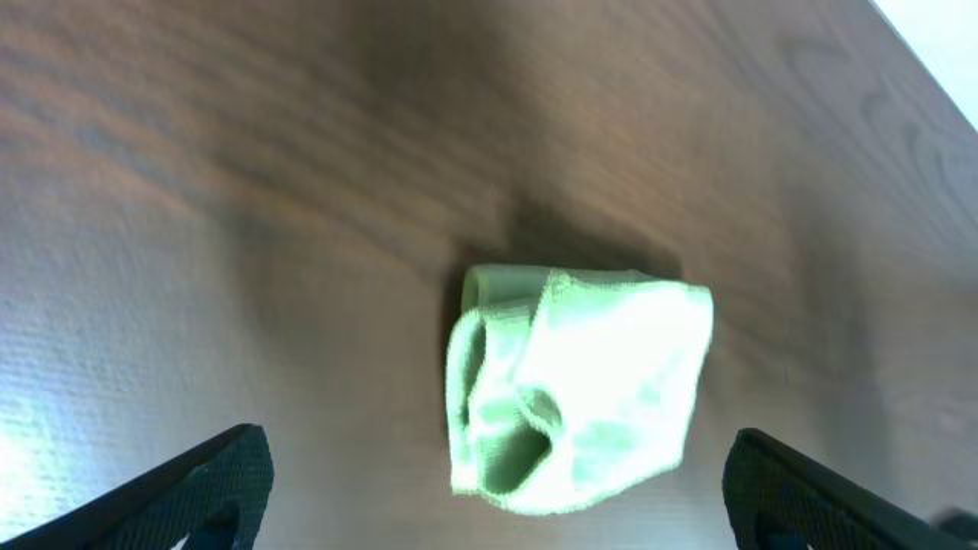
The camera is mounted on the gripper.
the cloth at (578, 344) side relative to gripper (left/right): right
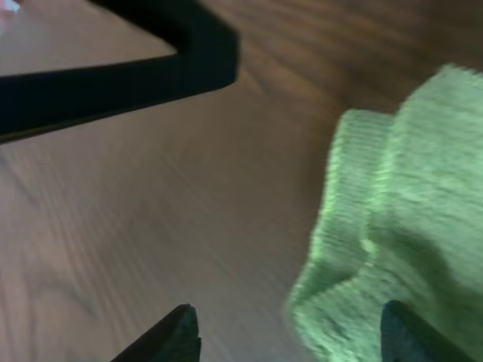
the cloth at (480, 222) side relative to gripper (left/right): right
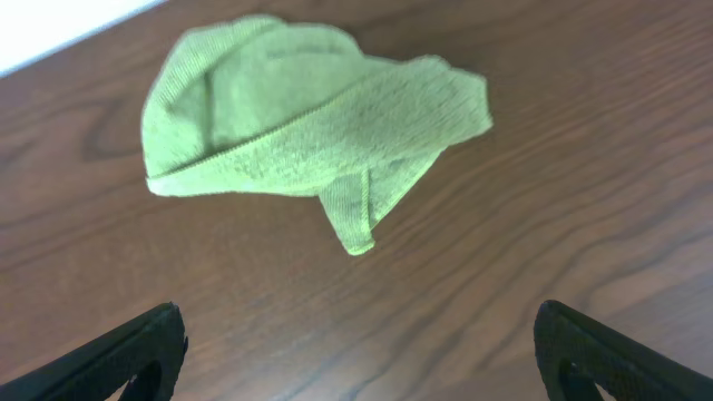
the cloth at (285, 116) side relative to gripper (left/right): left
